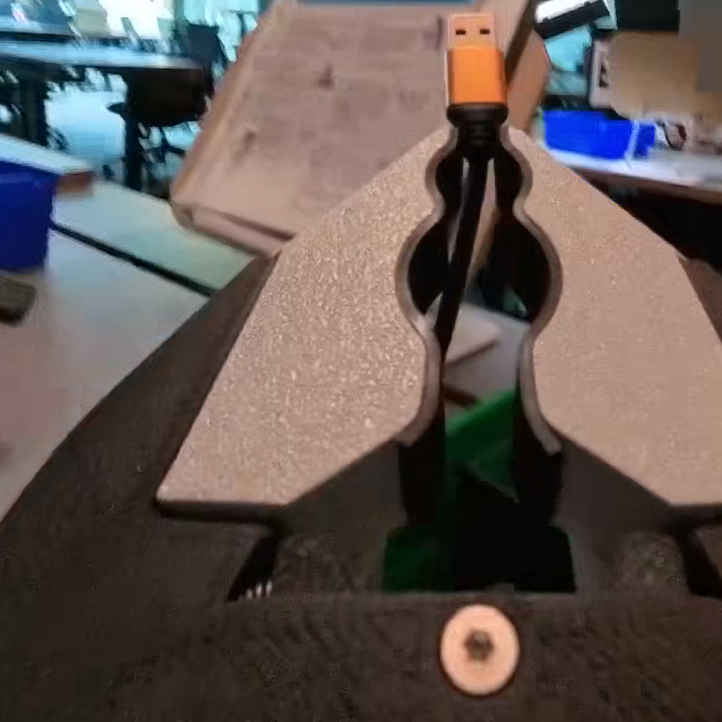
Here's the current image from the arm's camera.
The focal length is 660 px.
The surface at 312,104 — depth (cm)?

Its depth is about 54.5 centimeters.

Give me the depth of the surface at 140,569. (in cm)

Looks like 6.9 centimeters.

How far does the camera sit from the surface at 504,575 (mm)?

I'd say 320 millimeters.

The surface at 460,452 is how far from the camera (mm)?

Depth: 311 millimeters.

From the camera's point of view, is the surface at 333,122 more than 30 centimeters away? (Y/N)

Y

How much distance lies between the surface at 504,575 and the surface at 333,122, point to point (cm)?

Around 36.7 centimeters, point to point.

